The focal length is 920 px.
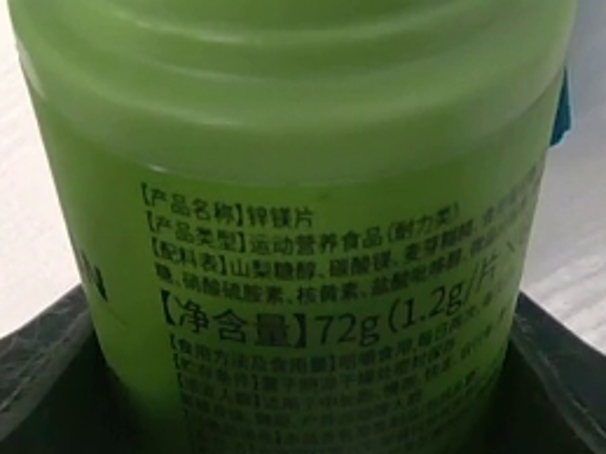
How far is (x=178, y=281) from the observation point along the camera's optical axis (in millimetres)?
79

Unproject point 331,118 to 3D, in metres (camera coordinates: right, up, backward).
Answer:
(0.002, 0.008, -0.066)

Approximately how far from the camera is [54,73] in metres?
0.07

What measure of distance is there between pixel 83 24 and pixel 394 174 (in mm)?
26

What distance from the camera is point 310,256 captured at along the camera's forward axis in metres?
0.07

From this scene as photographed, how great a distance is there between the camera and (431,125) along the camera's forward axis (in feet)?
0.22

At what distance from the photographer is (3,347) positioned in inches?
4.24

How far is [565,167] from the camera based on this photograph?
22.5 cm

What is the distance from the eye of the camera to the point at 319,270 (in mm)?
75

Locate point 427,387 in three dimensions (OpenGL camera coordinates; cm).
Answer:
(1.2, -1.6, -9.2)

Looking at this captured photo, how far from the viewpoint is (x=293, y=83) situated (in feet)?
0.21

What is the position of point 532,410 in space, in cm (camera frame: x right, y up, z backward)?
(2.6, -2.0, -10.3)

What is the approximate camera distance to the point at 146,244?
0.08 m

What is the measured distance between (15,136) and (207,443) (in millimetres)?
175

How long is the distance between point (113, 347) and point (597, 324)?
163 mm
